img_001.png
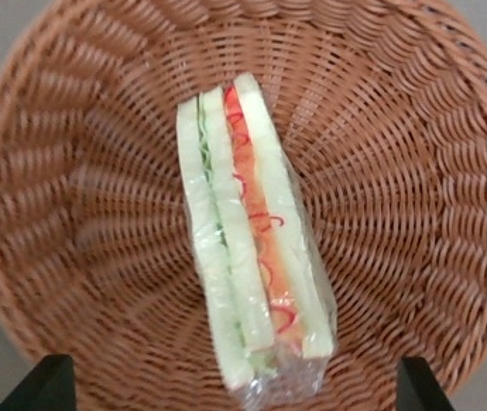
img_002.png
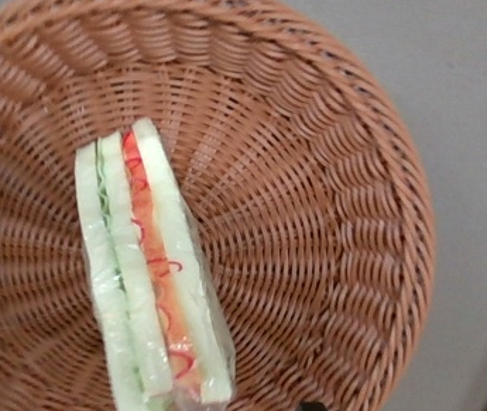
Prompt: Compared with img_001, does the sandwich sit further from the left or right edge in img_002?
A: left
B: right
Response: B

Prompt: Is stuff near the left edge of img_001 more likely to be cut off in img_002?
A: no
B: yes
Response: B

